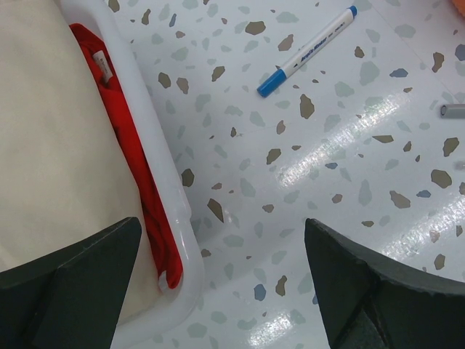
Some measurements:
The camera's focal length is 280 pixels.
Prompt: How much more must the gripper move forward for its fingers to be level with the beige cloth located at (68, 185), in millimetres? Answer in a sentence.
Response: In the gripper's forward direction, the gap from the tips to the beige cloth located at (68, 185) measures 32 mm.

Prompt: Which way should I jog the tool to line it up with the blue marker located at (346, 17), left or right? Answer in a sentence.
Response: With respect to the fingers, the blue marker located at (346, 17) is located on the right.

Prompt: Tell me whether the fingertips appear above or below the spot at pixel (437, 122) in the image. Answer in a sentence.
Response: In the image, the fingertips are below the spot at pixel (437, 122).

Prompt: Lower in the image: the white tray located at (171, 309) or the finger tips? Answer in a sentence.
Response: In the image, the white tray located at (171, 309) appears lower than the finger tips.

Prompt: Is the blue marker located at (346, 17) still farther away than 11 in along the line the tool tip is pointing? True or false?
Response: false

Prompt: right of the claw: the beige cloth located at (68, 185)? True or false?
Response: false

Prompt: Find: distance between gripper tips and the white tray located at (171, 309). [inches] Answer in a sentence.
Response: The white tray located at (171, 309) is located 3.1 in from the end effector's fingertips.

